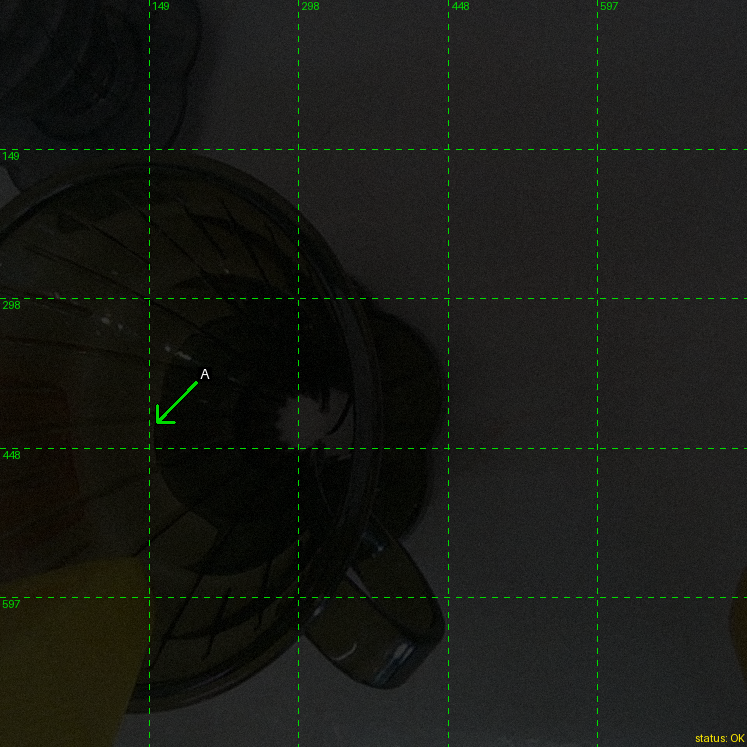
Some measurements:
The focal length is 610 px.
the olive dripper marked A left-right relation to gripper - Left.
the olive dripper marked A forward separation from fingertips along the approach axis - 7.1 cm.
